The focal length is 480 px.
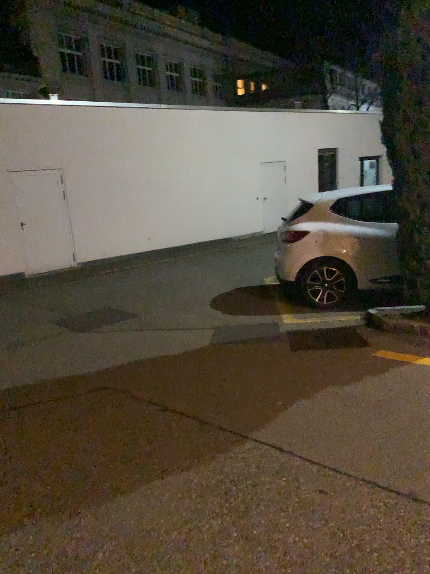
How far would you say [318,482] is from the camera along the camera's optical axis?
2.35 m

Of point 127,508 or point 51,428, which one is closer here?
point 127,508

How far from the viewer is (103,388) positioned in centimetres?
378

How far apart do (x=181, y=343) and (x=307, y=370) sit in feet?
4.47

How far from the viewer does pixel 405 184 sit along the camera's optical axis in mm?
4086

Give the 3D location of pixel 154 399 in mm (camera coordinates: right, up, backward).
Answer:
(-435, -864, -3486)

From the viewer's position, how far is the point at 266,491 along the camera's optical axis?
7.62ft

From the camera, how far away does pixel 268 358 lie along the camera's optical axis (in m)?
4.06

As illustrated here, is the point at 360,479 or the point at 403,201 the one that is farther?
the point at 403,201

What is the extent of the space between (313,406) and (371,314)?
183cm

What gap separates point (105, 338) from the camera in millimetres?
4941

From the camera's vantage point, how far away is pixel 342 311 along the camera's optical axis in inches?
193

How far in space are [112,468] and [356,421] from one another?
1456mm

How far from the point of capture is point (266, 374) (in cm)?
374

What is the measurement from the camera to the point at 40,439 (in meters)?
3.04

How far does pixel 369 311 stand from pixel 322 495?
278 cm

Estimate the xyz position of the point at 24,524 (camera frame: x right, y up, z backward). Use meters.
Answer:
(-0.90, -1.16, -2.26)

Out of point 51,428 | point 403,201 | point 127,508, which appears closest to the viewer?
point 127,508

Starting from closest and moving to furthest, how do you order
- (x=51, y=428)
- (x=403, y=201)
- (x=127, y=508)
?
(x=127, y=508) → (x=51, y=428) → (x=403, y=201)

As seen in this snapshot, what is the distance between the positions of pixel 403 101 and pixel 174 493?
356cm

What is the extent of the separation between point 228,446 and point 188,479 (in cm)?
37

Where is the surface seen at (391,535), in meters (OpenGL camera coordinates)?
(0.73, -1.05, -1.96)
